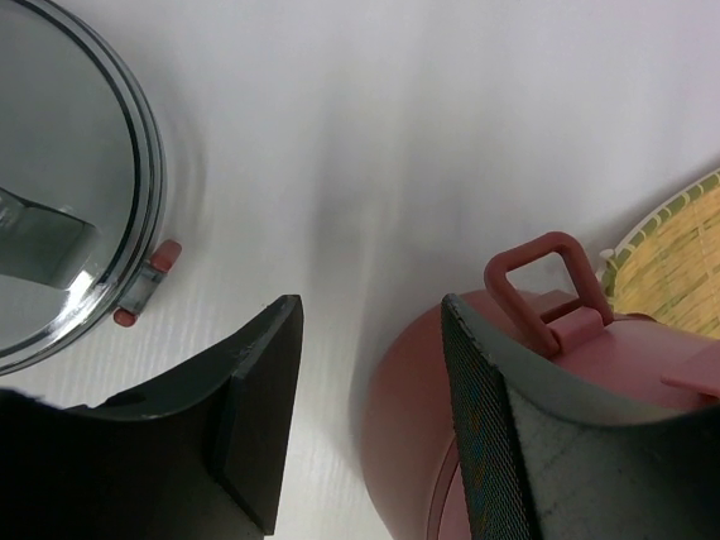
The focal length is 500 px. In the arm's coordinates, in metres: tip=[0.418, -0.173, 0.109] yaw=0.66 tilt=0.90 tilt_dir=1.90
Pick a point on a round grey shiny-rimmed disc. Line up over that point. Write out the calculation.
Round grey shiny-rimmed disc: pixel (30, 167)
Where the gripper would land: (297, 276)
Error right in the image ≈ -0.102 m
Error up in the image ≈ 0.045 m
Image right, in the arm's axes = (cos(yaw), sin(yaw)) = (cos(0.66), sin(0.66)) = (0.790, 0.613)
Image up, in the arm's axes = (-sin(yaw), cos(yaw)) = (-0.613, 0.790)
Move = error right · image right + error up · image up = -0.102 · (0.790, 0.613) + 0.045 · (-0.613, 0.790) = (-0.108, -0.027) m
New position = tip + move = (0.418, -0.173) + (-0.108, -0.027) = (0.310, -0.200) m
Distance to move = √((-0.108)² + (-0.027)²) = 0.111 m
Lined up already (within 0.02 m)? 0.111 ≥ 0.02, so no
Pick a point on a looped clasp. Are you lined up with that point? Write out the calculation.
Looped clasp: pixel (548, 271)
Where the gripper would land: (297, 276)
Error right in the image ≈ 0.148 m
Error up in the image ≈ -0.002 m
Image right, in the arm's axes = (cos(yaw), sin(yaw)) = (cos(0.66), sin(0.66)) = (0.790, 0.613)
Image up, in the arm's axes = (-sin(yaw), cos(yaw)) = (-0.613, 0.790)
Move = error right · image right + error up · image up = 0.148 · (0.790, 0.613) + (-0.002) · (-0.613, 0.790) = (0.118, 0.089) m
New position = tip + move = (0.418, -0.173) + (0.118, 0.089) = (0.536, -0.084) m
Distance to move = √(0.118² + 0.089²) = 0.148 m
Lined up (within 0.02 m)? 0.148 ≥ 0.02, so no
